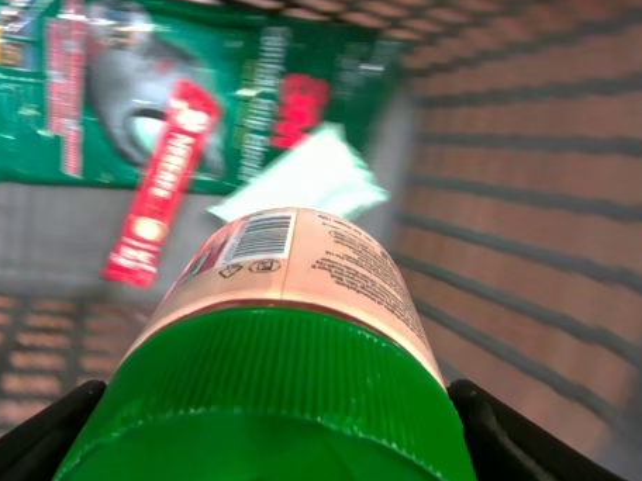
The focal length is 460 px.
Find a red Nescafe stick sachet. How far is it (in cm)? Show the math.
Position in the image: (192, 110)
Edge pixels: (126, 283), (202, 89)
Span in pixels = √((202 − 126)² + (283 − 89)²) = 208 px
Actual span ≈ 15.2 cm
Distance from the camera = focal length × actual span ÷ span in pixels = 460 × 15.2 ÷ 208 = 33.6 cm
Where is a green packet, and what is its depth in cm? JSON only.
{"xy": [76, 56], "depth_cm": 27.3}
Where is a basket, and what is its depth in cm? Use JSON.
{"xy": [549, 152], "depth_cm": 28.4}
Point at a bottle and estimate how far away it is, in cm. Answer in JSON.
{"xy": [276, 397], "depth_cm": 5.8}
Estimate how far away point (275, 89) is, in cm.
32.7
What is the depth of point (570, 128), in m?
0.272
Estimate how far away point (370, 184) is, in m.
0.369
